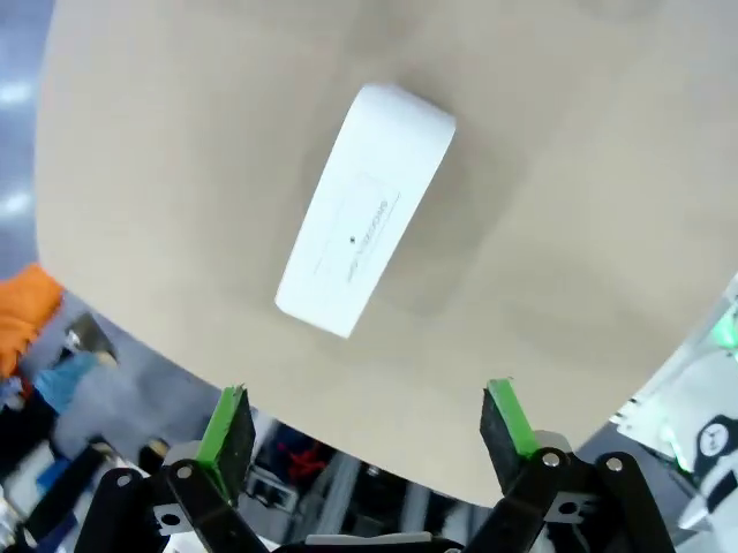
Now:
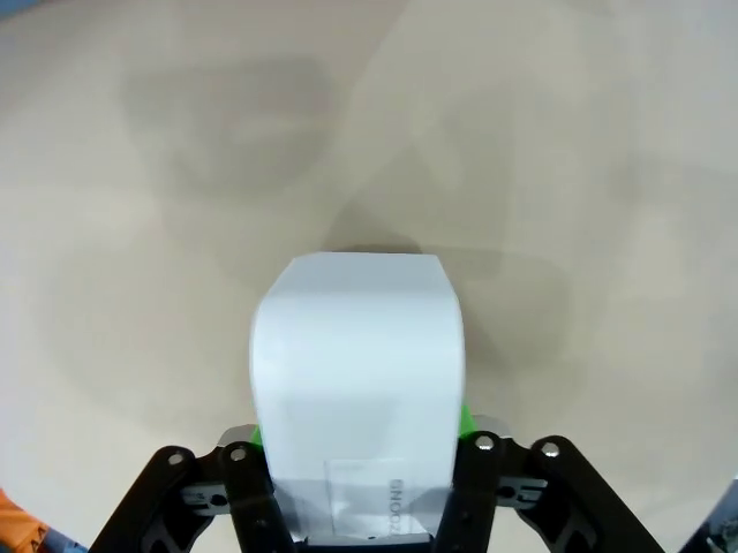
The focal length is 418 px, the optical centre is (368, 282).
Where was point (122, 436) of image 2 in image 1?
[193, 203]
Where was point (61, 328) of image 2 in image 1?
[177, 114]
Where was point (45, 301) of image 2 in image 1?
[171, 93]
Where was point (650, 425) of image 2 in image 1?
[568, 304]
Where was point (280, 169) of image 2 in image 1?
[373, 48]
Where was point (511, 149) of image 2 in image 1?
[511, 77]
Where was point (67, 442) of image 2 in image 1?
[137, 208]
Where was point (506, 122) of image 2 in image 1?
[513, 61]
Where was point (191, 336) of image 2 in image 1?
[280, 135]
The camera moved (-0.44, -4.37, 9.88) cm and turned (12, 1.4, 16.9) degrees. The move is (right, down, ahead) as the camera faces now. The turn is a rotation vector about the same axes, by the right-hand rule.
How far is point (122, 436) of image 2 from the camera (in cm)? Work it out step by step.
Same point in image 1: (193, 203)
Lens distortion: too large to triangulate
Depth ≈ 19.9 cm
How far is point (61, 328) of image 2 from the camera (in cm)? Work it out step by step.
Same point in image 1: (177, 114)
Lens distortion: too large to triangulate
Depth ≈ 17.9 cm
